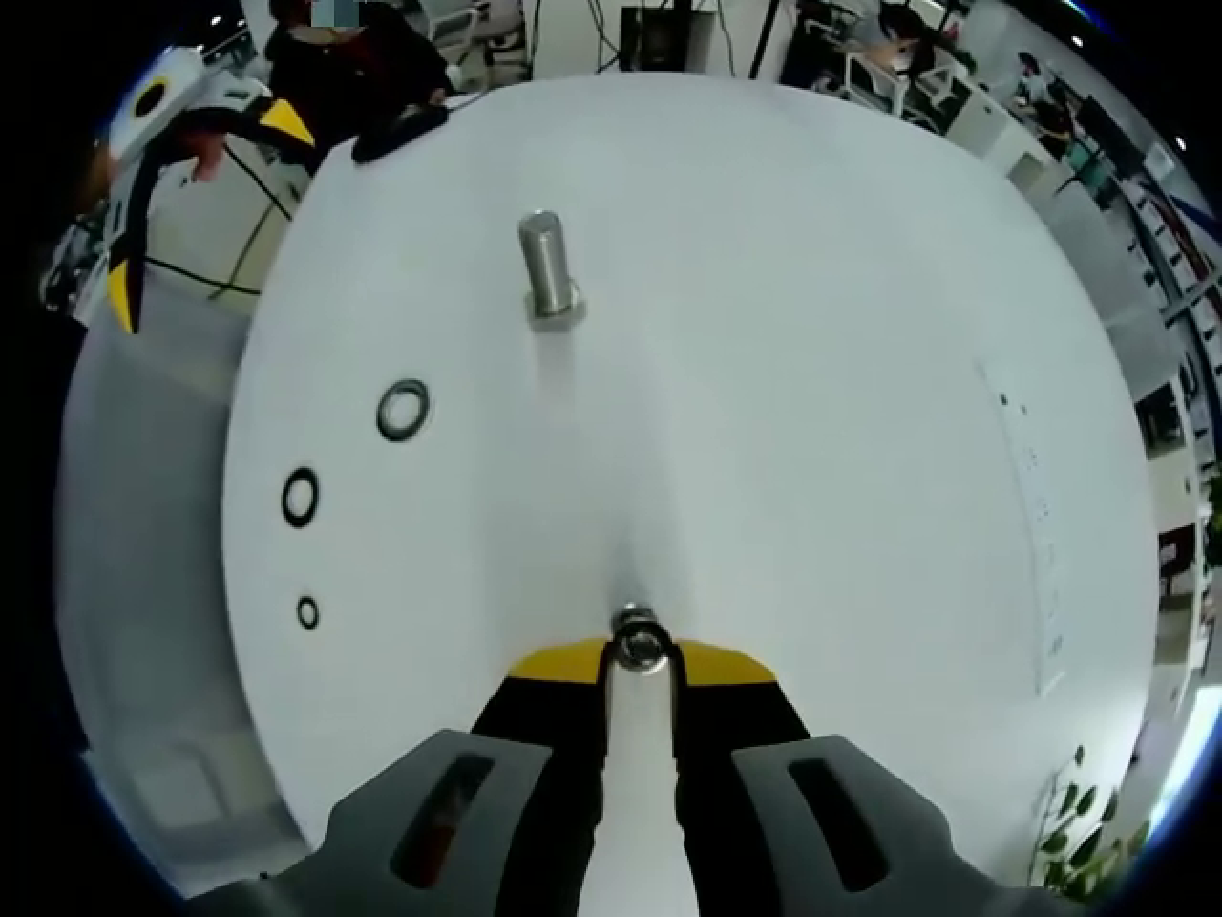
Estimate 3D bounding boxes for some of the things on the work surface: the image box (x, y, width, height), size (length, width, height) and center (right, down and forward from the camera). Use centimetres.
silver metal bolt: [517, 210, 65, 117], [2.3, 2.2, 6.6], [-3.0, -8.5, 17.9] cm

